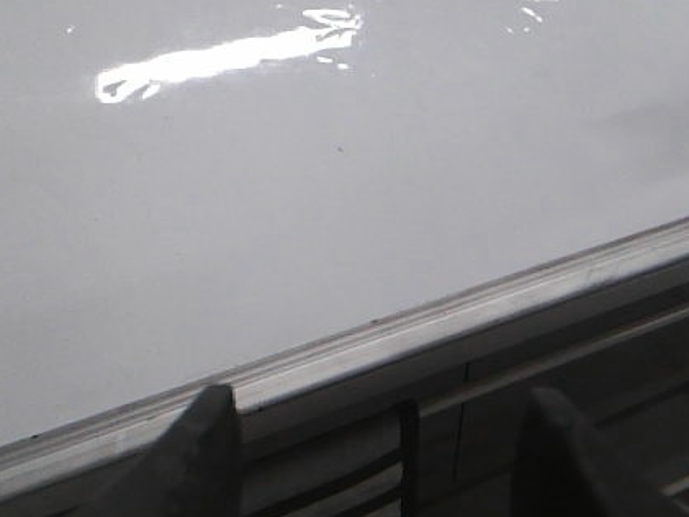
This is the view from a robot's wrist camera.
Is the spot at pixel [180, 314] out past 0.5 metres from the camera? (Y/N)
N
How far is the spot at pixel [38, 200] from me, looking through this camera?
0.294 metres
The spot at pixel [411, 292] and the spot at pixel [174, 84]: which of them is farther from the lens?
The spot at pixel [411, 292]
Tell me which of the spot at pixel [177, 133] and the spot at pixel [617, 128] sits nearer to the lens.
The spot at pixel [177, 133]
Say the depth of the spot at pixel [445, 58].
0.334 metres
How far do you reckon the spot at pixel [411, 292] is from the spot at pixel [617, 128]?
0.124 metres
